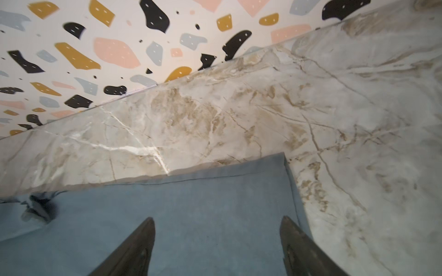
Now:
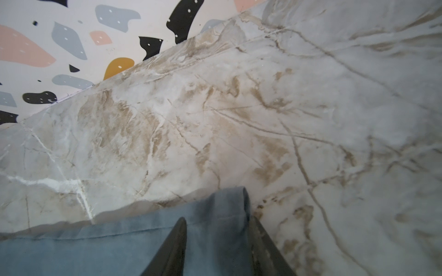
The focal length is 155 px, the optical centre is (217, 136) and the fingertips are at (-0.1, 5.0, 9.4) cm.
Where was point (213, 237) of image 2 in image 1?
[263, 180]
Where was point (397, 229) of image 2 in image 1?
[367, 173]
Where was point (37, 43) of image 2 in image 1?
[134, 53]
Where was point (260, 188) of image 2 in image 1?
[288, 152]
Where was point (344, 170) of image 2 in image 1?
[340, 142]
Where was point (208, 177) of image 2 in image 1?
[253, 146]
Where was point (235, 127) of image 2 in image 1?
[272, 117]
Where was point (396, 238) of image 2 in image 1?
[366, 178]
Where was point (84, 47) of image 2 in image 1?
[163, 57]
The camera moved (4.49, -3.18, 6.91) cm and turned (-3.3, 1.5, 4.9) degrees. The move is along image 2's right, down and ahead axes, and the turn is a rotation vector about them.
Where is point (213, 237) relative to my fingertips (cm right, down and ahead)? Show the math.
In image 1: (263, 180)
Lens distortion: small
With the camera's turn undone = (263, 180) rotated by (3.3, -1.5, -4.9) degrees = (261, 166)
Shift in y = 166 − 237 = -71 px
Pixels from centre = 166 − 136 = 30 px
Depth = (focal length × move down − pixels from centre × move ahead) / shift = (155 × (-3.18) − 30 × 6.91) / (-71) = (-492.9 − 207.3) / (-71) = -700.2 / (-71) = 9.9 cm
Right of the camera ≈ -0.3 cm
Down from the camera ≈ 6.0 cm
From the fingertips = (right, down, depth) − fingertips = (-0.3, 6.0, 9.9) − (-0.1, 5.0, 9.4) = (-0.2, 1.0, 0.5) cm
Is that point where the fingertips would close? maybe
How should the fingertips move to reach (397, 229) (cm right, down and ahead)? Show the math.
In image 1: (367, 173)
Lens distortion: small
With the camera's turn undone = (367, 173) rotated by (3.3, -1.5, -4.9) degrees = (360, 151)
Shift in y = 151 − 229 = -78 px
Pixels from centre = 151 − 136 = 15 px
Depth = (focal length × move down − pixels from centre × move ahead) / shift = (155 × (-3.18) − 15 × 6.91) / (-78) = (-492.9 − 103.65) / (-78) = -596.55 / (-78) = 7.6 cm
Right of the camera ≈ 8.8 cm
Down from the camera ≈ 4.3 cm
From the fingertips = (right, down, depth) − fingertips = (8.8, 4.3, 7.6) − (-0.1, 5.0, 9.4) = (8.9, -0.7, -1.8) cm
Is that point where the fingertips would close? no
